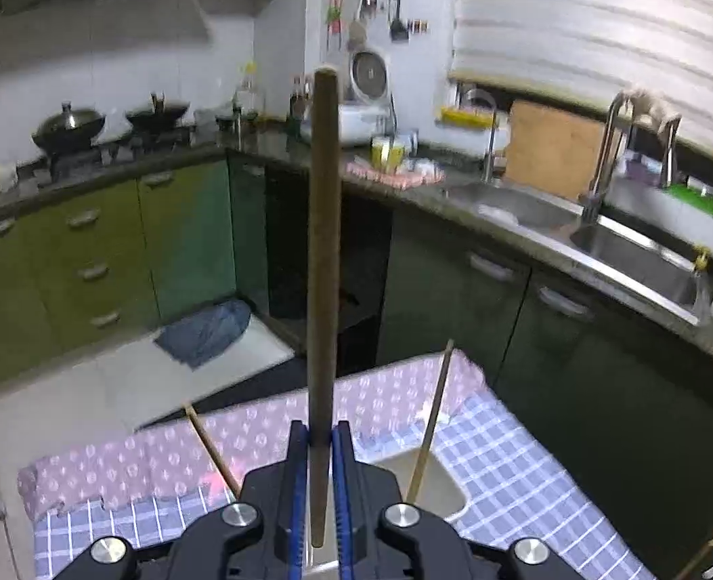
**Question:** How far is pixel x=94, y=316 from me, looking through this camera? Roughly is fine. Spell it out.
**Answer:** One hundred forty-seven centimetres.

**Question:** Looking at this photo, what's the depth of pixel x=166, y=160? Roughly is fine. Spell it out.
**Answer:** One hundred forty-three centimetres.

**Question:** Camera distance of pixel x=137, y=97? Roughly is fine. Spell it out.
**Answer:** One hundred sixty-seven centimetres.

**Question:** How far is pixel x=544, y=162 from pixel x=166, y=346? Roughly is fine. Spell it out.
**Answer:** One hundred sixty-four centimetres.

